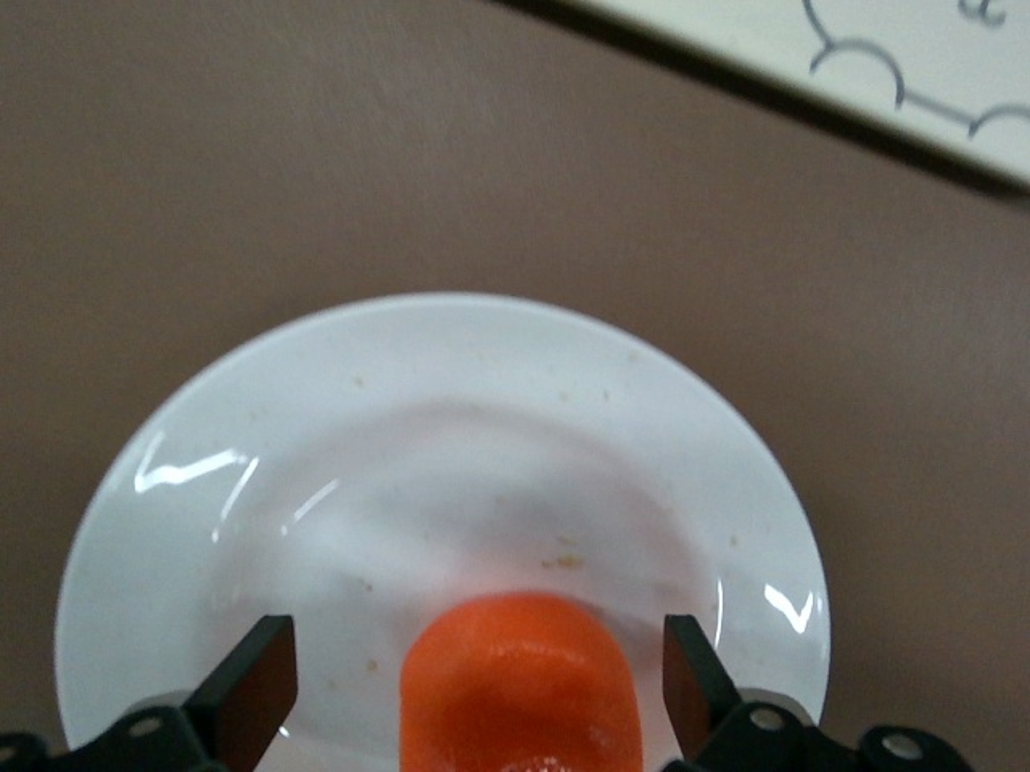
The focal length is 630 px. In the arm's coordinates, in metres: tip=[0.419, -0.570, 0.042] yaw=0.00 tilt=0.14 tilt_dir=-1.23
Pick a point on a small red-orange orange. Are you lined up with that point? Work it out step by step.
Small red-orange orange: at (519, 676)
Where the gripper would land: (482, 554)
Gap right in the image ≈ 0.010 m
Gap up in the image ≈ -0.012 m
Image right, in the arm's axes = (cos(yaw), sin(yaw)) = (cos(0.00), sin(0.00)) = (1.000, 0.000)
Image up, in the arm's axes = (-sin(yaw), cos(yaw)) = (0.000, 1.000)
Move = gap right × image right + gap up × image up = 0.010 × (1.000, 0.000) + (-0.012) × (0.000, 1.000) = (0.010, -0.012) m
Target = tip + move = (0.419, -0.570) + (0.010, -0.012) = (0.429, -0.582) m
Length of the move = √(0.010² + (-0.012)²) = 0.016 m
Lined up (within 0.02 m)? 0.016 < 0.02, so yes
